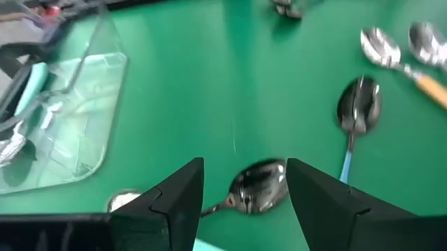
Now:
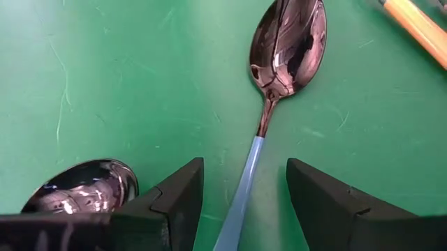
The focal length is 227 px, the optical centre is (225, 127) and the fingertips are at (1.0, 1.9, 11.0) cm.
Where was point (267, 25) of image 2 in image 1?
[347, 96]
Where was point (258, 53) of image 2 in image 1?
[342, 109]
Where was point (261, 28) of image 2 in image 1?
[343, 97]
